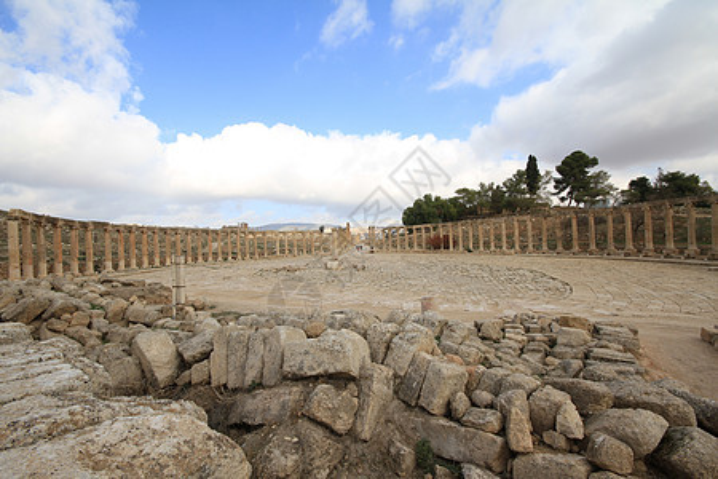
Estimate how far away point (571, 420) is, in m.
2.812
